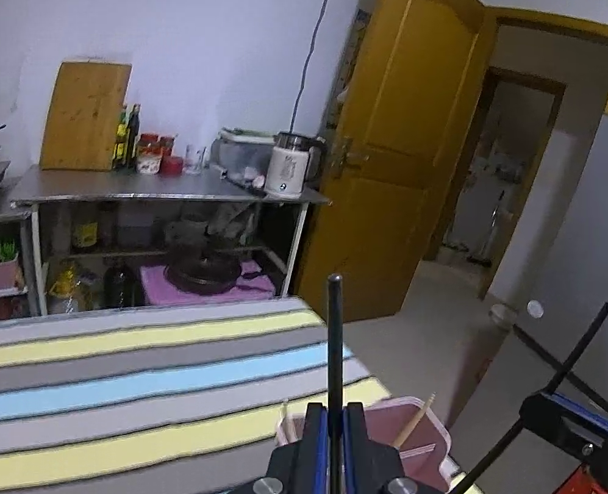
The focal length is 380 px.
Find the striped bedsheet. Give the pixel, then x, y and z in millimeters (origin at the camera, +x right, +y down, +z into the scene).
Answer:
(67, 409), at (-298, 181, 362)

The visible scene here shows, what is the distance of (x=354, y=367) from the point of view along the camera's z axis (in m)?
0.57

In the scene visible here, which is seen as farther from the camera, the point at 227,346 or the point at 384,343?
the point at 384,343

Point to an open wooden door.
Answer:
[402,133]

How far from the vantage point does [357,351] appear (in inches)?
71.66

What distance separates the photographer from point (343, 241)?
176.6cm

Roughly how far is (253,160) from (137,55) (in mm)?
694

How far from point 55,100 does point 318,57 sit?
1.20m

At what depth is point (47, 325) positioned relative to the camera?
489 mm

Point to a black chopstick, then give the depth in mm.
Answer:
(335, 353), 115 mm

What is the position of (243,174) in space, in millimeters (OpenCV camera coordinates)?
(-249, -304, 1517)

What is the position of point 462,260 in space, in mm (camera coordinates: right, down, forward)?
(1624, 97, 3621)

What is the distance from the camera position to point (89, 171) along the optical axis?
129.2 centimetres

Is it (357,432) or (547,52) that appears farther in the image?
(547,52)

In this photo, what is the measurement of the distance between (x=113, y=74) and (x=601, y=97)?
304.3cm

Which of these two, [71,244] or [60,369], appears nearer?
[60,369]

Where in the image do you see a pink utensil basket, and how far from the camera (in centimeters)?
(424, 449), 28.6 centimeters

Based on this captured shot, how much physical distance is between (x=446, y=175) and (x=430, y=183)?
12.8 cm

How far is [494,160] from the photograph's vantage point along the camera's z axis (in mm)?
3548

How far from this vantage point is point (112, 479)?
0.30m

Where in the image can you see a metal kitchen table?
(158, 189)

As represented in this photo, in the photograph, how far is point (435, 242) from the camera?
11.115 feet
